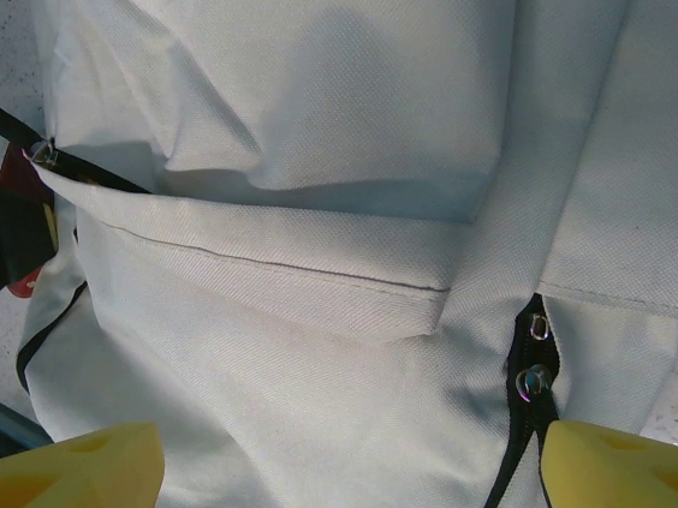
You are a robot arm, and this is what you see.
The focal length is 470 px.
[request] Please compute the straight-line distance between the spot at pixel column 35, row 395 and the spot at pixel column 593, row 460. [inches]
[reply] The distance of the spot at pixel column 35, row 395 from the spot at pixel column 593, row 460 is about 11.4 inches.
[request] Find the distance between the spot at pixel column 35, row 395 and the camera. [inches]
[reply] From where the picture was taken, the spot at pixel column 35, row 395 is about 10.4 inches away.
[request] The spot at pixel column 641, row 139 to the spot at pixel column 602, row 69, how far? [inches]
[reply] A straight line from the spot at pixel column 641, row 139 to the spot at pixel column 602, row 69 would be 1.0 inches long.
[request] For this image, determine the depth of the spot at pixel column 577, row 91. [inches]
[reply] The spot at pixel column 577, row 91 sits 5.3 inches from the camera.
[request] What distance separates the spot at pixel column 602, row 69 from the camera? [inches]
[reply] The camera is separated from the spot at pixel column 602, row 69 by 5.2 inches.
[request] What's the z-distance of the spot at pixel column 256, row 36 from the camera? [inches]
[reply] The spot at pixel column 256, row 36 has a depth from the camera of 5.9 inches.
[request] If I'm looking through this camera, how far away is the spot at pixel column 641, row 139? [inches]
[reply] In this image, the depth of the spot at pixel column 641, row 139 is roughly 5.5 inches.
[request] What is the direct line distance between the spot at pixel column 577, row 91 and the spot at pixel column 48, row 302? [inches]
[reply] Going straight from the spot at pixel column 577, row 91 to the spot at pixel column 48, row 302 covers 12.4 inches.
